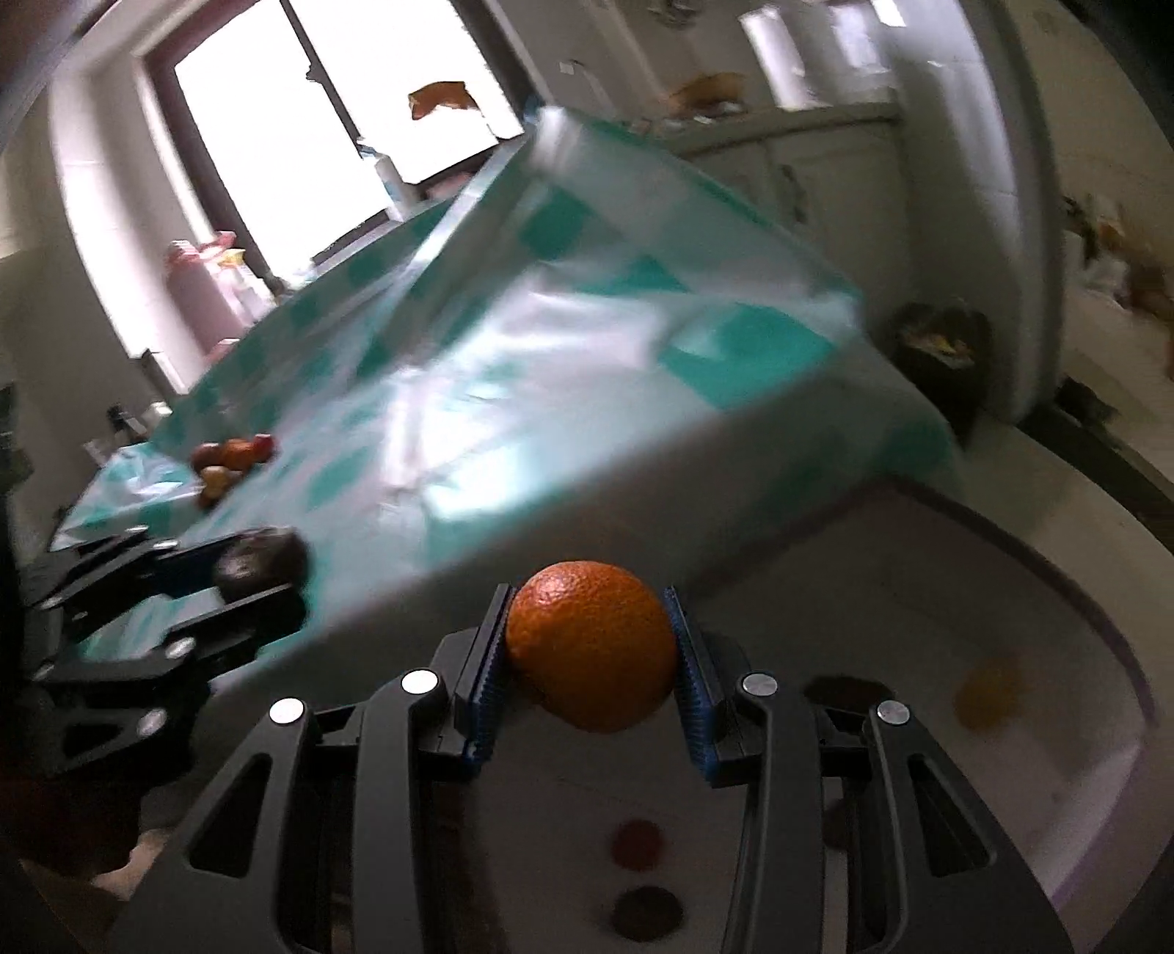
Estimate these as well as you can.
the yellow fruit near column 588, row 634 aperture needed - 3 cm
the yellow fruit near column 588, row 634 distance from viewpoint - 9 cm
